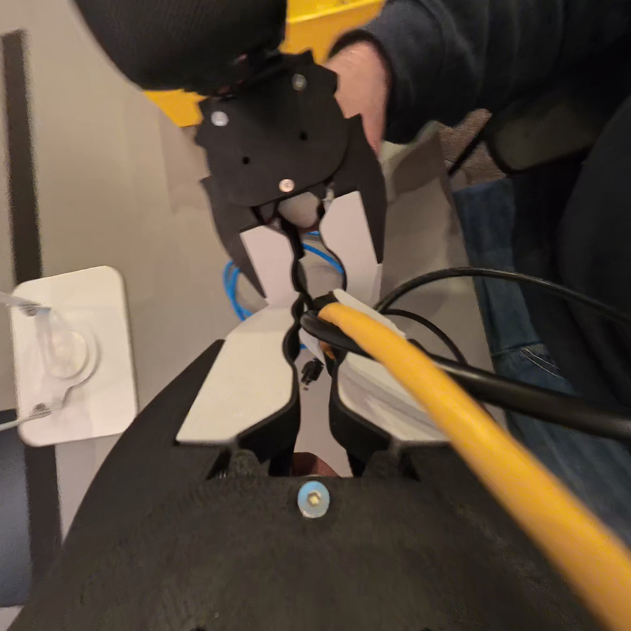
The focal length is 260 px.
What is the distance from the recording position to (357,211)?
140mm

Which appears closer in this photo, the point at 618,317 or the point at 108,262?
the point at 618,317

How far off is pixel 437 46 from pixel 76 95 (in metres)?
0.51

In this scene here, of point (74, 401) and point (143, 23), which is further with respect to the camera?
point (74, 401)

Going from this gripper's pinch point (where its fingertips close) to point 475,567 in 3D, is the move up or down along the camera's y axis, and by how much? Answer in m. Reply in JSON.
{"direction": "down", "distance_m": 0.049}

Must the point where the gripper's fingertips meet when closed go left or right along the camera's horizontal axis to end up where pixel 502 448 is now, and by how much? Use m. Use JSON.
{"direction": "right", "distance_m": 0.032}

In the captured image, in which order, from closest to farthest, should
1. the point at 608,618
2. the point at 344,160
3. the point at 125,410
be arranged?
the point at 608,618 → the point at 344,160 → the point at 125,410

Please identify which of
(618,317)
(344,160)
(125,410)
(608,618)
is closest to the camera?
(608,618)

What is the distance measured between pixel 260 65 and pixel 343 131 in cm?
4.3

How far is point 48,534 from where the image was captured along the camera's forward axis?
349 millimetres

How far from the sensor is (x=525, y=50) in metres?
0.20

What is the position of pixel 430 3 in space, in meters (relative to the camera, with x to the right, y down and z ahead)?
(0.072, -0.196, 0.166)

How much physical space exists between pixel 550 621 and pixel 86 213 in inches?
20.86

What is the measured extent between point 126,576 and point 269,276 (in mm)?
132

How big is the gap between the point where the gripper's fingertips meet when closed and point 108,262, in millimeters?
373

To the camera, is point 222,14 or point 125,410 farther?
point 125,410

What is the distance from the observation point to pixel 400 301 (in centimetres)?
32.9

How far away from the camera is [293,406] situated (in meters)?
0.07

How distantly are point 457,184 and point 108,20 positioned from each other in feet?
3.95

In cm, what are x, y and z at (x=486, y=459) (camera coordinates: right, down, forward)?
(2.9, 2.5, 4.5)

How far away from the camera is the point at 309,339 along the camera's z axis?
0.556ft

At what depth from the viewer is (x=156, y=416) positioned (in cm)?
6.8

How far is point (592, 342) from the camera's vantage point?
0.27 m

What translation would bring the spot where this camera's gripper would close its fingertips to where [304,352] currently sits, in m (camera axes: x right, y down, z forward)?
(-0.014, 0.058, 0.196)

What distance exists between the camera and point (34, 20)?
16.08 inches

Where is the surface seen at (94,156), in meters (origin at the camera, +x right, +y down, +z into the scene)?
(-0.320, -0.230, 0.383)

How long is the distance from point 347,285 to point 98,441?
0.41 metres
